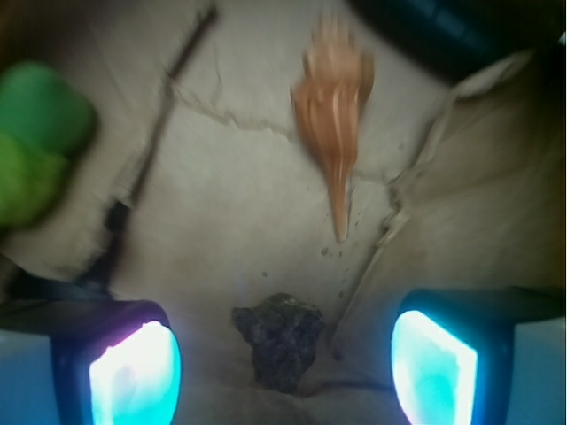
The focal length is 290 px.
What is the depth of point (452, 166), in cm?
11.0
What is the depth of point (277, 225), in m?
0.123
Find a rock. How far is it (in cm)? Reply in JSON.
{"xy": [282, 341], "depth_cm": 10.1}
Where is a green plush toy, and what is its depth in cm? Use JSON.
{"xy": [35, 150], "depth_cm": 9.5}
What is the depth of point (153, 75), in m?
0.117
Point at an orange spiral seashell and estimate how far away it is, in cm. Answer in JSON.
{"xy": [334, 115], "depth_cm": 9.1}
